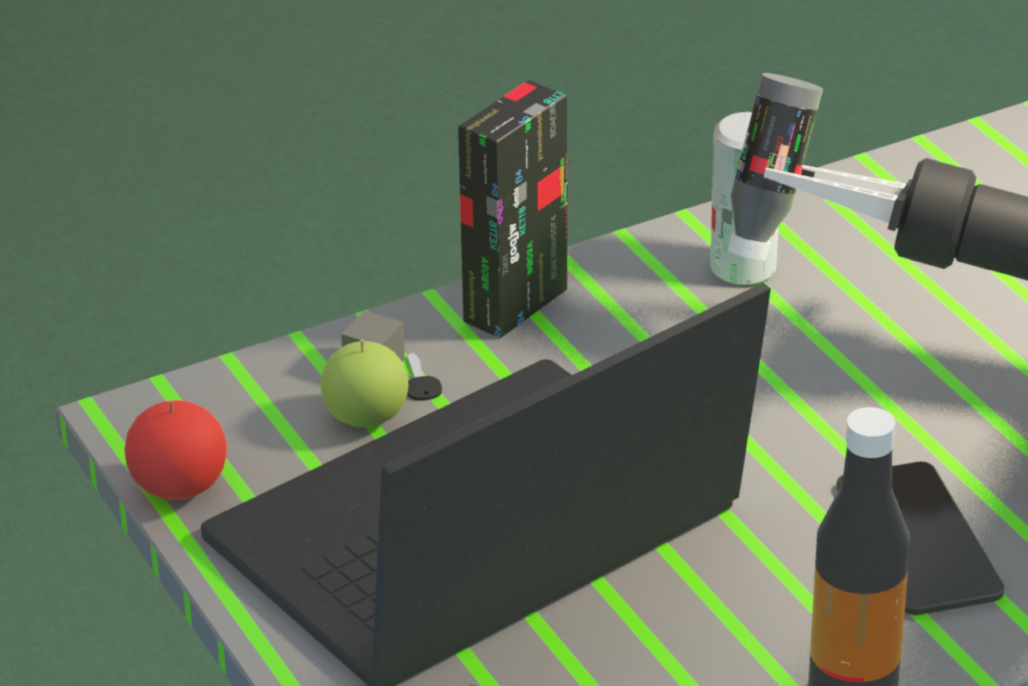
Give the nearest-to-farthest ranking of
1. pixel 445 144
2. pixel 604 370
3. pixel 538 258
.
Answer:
pixel 604 370
pixel 538 258
pixel 445 144

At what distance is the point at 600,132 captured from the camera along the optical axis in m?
4.459

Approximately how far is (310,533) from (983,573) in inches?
18.70

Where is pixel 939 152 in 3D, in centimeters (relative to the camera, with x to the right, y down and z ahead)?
(36.0, -16.2, 263.4)

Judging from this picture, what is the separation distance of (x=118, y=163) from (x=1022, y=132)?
2.014 metres

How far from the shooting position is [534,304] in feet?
8.014

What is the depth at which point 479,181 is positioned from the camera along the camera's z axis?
2349 mm

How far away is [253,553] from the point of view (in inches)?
86.38

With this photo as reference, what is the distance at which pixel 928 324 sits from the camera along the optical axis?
2.430m

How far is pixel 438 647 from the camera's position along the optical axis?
2102 millimetres

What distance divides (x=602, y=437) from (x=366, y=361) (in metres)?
0.277

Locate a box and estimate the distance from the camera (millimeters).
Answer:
[513, 207], 2367 millimeters

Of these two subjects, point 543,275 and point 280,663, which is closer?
point 280,663

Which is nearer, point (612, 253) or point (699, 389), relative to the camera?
point (699, 389)

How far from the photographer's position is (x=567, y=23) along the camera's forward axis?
185.50 inches

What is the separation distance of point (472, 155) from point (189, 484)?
334 millimetres

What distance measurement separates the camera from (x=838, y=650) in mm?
2025

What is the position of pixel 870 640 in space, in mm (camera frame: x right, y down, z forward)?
(231, 193, 2016)

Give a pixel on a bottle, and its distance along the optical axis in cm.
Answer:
(774,150), 231.7 cm
